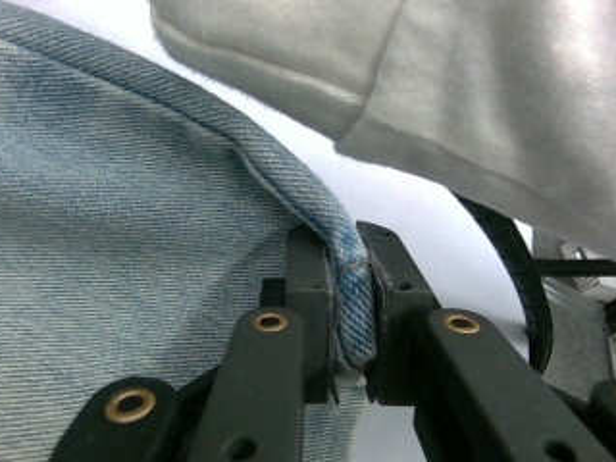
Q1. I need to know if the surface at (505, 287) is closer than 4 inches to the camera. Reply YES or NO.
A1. NO

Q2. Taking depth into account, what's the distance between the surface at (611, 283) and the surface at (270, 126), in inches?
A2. Approx. 56.2 inches

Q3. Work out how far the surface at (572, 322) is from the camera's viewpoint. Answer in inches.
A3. Approx. 48.2 inches

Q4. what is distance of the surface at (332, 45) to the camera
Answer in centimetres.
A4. Approx. 9.7 centimetres

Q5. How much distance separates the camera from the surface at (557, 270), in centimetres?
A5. Approx. 122.5 centimetres

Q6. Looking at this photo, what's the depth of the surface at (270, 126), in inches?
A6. Approx. 8.6 inches

